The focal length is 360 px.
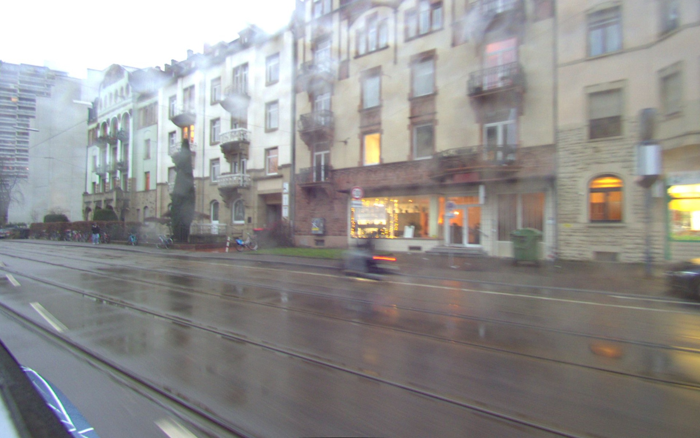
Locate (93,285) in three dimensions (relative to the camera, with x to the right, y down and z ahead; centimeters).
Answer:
(-632, 166, 916)

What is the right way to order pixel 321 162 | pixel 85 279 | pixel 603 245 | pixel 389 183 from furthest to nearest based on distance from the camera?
1. pixel 321 162
2. pixel 389 183
3. pixel 603 245
4. pixel 85 279

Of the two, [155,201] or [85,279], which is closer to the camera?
[85,279]

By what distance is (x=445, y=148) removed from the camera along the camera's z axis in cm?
1935

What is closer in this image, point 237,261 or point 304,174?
point 237,261

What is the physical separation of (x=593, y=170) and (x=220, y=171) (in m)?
26.8

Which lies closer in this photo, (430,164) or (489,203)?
(489,203)

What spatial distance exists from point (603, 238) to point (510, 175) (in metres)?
4.60

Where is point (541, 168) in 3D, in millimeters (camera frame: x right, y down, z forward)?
(8988, -2187, 16624)

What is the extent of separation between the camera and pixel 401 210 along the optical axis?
2442cm

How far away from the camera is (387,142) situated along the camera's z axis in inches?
847

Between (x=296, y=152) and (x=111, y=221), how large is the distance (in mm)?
21938

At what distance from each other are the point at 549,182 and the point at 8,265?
2255cm

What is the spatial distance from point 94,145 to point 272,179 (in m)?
37.0

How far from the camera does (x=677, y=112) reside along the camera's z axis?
1351cm

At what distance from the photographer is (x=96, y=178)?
46.6 m

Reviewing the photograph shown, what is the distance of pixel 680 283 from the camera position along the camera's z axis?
8967 mm

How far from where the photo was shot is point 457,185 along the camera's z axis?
18.5m

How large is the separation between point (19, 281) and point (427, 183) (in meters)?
17.1

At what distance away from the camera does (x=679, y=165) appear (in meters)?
13.8

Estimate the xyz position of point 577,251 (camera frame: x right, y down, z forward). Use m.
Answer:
(10.01, 1.42, 15.66)

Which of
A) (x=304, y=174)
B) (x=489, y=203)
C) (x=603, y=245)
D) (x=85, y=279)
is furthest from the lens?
(x=304, y=174)

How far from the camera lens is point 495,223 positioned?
18.0m
